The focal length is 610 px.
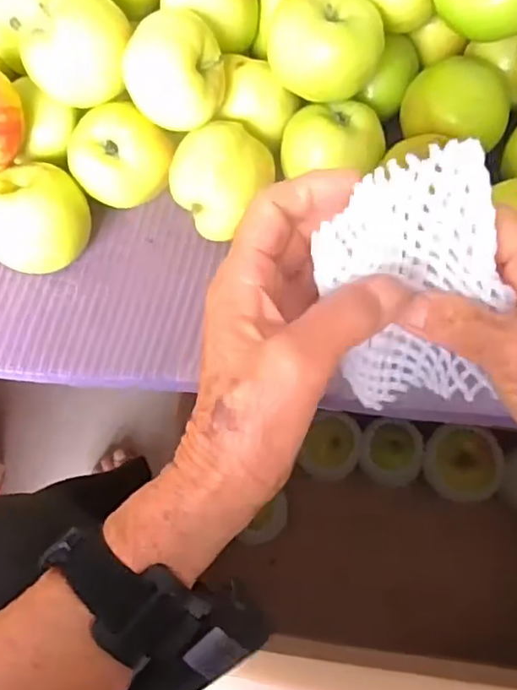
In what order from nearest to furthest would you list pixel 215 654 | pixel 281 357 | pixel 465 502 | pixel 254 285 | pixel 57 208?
pixel 281 357 → pixel 254 285 → pixel 215 654 → pixel 57 208 → pixel 465 502

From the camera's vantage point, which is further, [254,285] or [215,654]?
[215,654]

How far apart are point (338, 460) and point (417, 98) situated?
1.449ft

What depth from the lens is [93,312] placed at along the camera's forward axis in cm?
38.6

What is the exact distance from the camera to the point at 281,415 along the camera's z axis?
8.56 inches

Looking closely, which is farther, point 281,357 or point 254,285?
point 254,285

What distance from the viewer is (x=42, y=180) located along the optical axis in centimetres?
36.2

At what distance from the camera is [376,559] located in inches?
29.56

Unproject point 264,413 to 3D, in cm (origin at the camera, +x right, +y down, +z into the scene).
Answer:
(0.2, 2.5, 21.6)

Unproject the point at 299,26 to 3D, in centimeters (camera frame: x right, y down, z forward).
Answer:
(2.3, -17.5, 34.2)

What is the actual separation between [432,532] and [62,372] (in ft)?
1.80

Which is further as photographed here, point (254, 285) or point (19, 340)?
point (19, 340)

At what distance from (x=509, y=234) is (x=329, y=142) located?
0.15 meters

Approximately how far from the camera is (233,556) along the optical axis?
0.69 metres

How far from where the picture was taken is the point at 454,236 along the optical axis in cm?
24.6

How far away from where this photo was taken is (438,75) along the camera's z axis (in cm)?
37.7

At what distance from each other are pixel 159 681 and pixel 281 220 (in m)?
0.20

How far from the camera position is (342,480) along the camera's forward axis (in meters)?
0.74

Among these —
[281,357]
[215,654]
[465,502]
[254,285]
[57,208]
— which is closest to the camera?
[281,357]

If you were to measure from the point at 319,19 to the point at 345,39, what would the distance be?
0.057 feet

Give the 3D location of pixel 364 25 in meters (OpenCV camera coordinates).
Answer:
(0.058, -0.176, 0.343)

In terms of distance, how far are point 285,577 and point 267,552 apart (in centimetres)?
4.1

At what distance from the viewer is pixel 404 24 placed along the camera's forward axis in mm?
371
